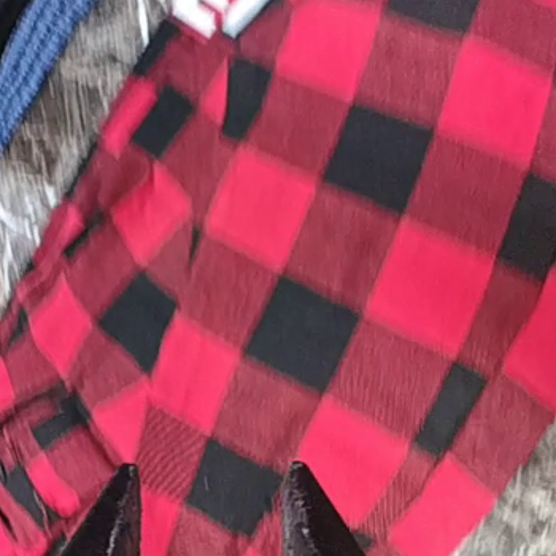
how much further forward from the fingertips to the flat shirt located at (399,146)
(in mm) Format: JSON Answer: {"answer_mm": 131}
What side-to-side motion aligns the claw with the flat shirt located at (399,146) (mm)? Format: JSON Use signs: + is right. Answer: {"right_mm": 73}
